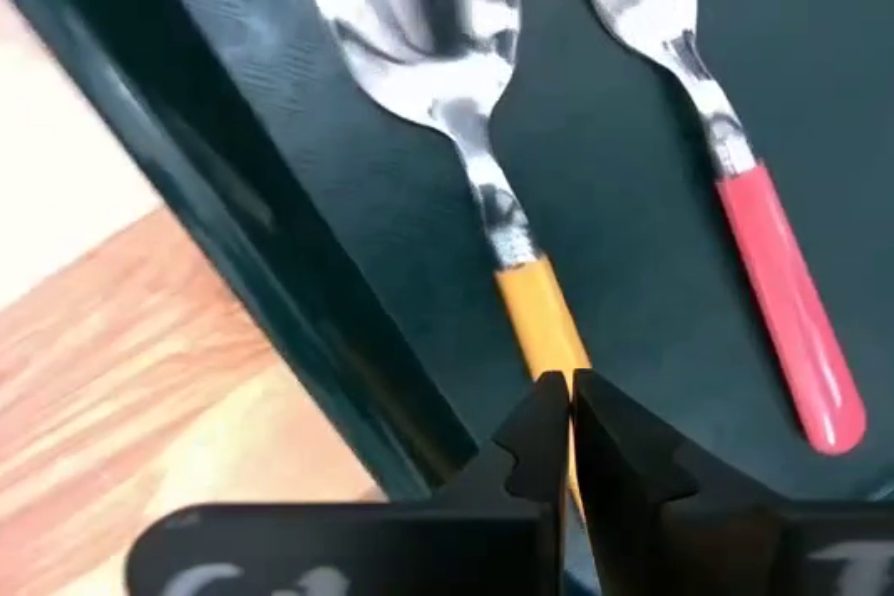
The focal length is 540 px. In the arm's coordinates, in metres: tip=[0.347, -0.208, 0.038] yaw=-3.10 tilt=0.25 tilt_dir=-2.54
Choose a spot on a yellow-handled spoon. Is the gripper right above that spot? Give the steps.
Yellow-handled spoon: pixel (462, 94)
Spot straight below the gripper: (533, 350)
Gap right in the image ≈ -0.015 m
Gap up in the image ≈ 0.063 m
Image right, in the arm's axes = (cos(yaw), sin(yaw)) = (cos(-3.10), sin(-3.10)) = (-0.999, -0.042)
Image up, in the arm's axes = (-sin(yaw), cos(yaw)) = (0.042, -0.999)
Move = gap right * image right + gap up * image up = -0.015 * (-0.999, -0.042) + 0.063 * (0.042, -0.999) = (0.018, -0.062) m
Goal = tip + move = (0.347, -0.208) + (0.018, -0.062) = (0.365, -0.270) m
Length of the move = sqrt(0.018^2 + (-0.062)^2) = 0.065 m
Lined up (within 0.02 m)? 0.065 >= 0.02, so no
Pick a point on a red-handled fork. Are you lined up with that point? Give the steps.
Red-handled fork: pixel (764, 260)
Spot straight below the gripper: (533, 350)
Gap right in the image ≈ 0.062 m
Gap up in the image ≈ 0.021 m
Image right, in the arm's axes = (cos(yaw), sin(yaw)) = (cos(-3.10), sin(-3.10)) = (-0.999, -0.042)
Image up, in the arm's axes = (-sin(yaw), cos(yaw)) = (0.042, -0.999)
Move = gap right * image right + gap up * image up = 0.062 * (-0.999, -0.042) + 0.021 * (0.042, -0.999) = (-0.061, -0.024) m
Goal = tip + move = (0.347, -0.208) + (-0.061, -0.024) = (0.286, -0.232) m
Length of the move = sqrt((-0.061)^2 + (-0.024)^2) = 0.066 m
Lined up (within 0.02 m)? 0.066 >= 0.02, so no
